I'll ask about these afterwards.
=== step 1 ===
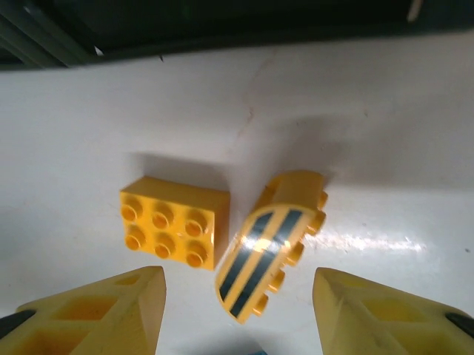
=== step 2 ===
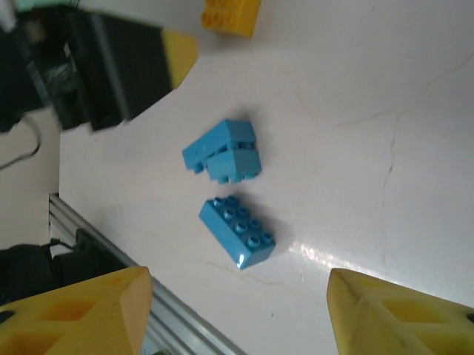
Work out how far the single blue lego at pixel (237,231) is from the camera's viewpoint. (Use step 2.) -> The z-distance from the camera to the single blue lego at pixel (237,231) is 9.1 in.
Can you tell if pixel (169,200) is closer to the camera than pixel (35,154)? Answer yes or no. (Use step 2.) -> Yes
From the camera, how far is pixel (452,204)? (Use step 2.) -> From the lens, pixel (452,204) is about 6.1 in away.
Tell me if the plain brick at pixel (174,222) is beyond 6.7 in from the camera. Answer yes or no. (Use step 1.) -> No
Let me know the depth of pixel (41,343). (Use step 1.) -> The camera depth at pixel (41,343) is 2.3 in.
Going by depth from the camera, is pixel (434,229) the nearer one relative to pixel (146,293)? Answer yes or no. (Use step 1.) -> No
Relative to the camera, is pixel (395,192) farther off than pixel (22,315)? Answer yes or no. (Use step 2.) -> Yes
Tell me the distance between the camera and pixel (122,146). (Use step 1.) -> Pixel (122,146) sits 5.8 in from the camera.
